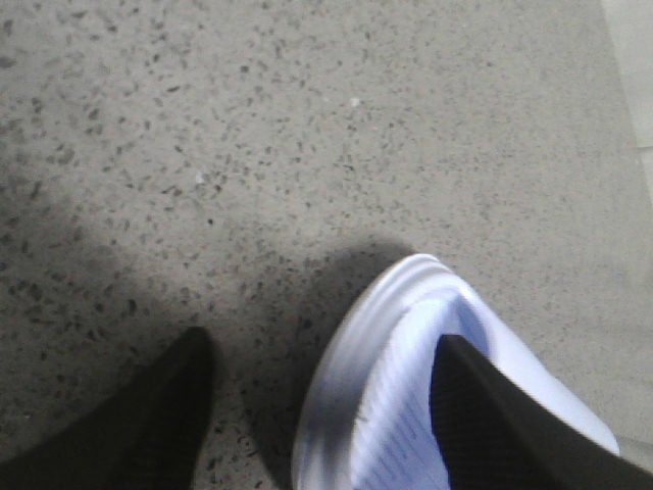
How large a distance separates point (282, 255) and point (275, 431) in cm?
5.0

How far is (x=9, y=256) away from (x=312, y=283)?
82 mm

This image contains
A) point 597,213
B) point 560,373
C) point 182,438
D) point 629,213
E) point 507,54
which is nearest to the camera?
point 182,438

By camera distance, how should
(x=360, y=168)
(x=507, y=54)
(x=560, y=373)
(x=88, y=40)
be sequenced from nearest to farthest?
1. (x=88, y=40)
2. (x=360, y=168)
3. (x=507, y=54)
4. (x=560, y=373)

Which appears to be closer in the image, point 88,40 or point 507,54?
point 88,40

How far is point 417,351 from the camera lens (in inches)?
5.98

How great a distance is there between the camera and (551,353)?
28.9 centimetres

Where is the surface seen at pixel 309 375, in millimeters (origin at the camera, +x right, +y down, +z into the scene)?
(-5, 46, 154)

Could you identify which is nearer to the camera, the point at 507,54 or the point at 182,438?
the point at 182,438

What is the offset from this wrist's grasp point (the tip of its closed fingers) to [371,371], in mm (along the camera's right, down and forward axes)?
(12, 4, 12)

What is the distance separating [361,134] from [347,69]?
22 millimetres

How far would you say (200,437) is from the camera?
10.1 cm

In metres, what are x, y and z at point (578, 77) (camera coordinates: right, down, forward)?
(0.160, -0.094, 0.323)

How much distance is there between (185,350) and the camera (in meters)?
0.098

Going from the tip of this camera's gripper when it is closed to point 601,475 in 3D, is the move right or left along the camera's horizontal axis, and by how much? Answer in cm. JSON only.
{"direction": "right", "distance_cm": 3.6}

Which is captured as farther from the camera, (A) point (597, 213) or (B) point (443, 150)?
(A) point (597, 213)

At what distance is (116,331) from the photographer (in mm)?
113

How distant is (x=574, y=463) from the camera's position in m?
0.069

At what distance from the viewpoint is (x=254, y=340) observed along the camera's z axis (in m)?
0.140

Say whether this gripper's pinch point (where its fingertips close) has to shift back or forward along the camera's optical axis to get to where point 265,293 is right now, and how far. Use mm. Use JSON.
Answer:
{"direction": "forward", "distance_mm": 26}

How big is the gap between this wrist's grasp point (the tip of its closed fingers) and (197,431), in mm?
32

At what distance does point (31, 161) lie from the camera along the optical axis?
0.101 metres

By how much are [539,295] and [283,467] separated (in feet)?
0.613

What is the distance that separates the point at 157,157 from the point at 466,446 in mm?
91

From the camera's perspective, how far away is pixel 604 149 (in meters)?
0.360

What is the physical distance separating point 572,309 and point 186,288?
0.884ft

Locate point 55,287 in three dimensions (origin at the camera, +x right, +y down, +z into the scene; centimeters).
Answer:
(-5.6, 1.3, 10.4)
